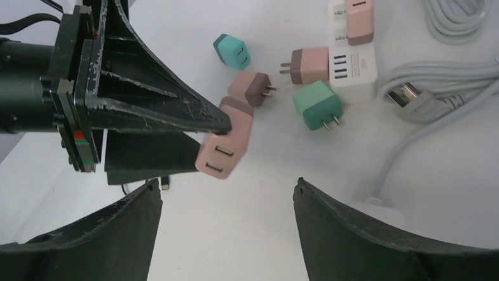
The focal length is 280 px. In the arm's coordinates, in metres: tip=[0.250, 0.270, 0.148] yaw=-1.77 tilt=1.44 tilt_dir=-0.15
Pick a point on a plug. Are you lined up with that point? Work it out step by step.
Plug: at (226, 143)
Going straight down, the gripper lands at: (286, 242)
Error right in the picture ≈ -0.005 m
Error up in the picture ≈ 0.033 m
Picture right, in the arm's axes = (cos(yaw), sin(yaw)) = (cos(-1.77), sin(-1.77)) = (-0.198, -0.980)
Picture up, in the arm's axes = (-sin(yaw), cos(yaw)) = (0.980, -0.198)
Move = error right · picture right + error up · picture up = -0.005 · (-0.198, -0.980) + 0.033 · (0.980, -0.198) = (0.033, -0.002) m
Goal = tip + move = (0.250, 0.270) + (0.033, -0.002) = (0.283, 0.268) m
Length of the move = √(0.033² + (-0.002)²) = 0.033 m
Lined up (within 0.02 m)? 0.033 ≥ 0.02, so no
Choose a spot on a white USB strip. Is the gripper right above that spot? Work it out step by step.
White USB strip: at (353, 64)
Going straight down, the gripper lands at: (286, 242)
Error right in the picture ≈ 0.101 m
Error up in the picture ≈ 0.178 m
Picture right, in the arm's axes = (cos(yaw), sin(yaw)) = (cos(-1.77), sin(-1.77)) = (-0.198, -0.980)
Picture up, in the arm's axes = (-sin(yaw), cos(yaw)) = (0.980, -0.198)
Move = error right · picture right + error up · picture up = 0.101 · (-0.198, -0.980) + 0.178 · (0.980, -0.198) = (0.154, -0.134) m
Goal = tip + move = (0.250, 0.270) + (0.154, -0.134) = (0.404, 0.136) m
Length of the move = √(0.154² + (-0.134)²) = 0.204 m
Lined up (within 0.02 m)? 0.204 ≥ 0.02, so no
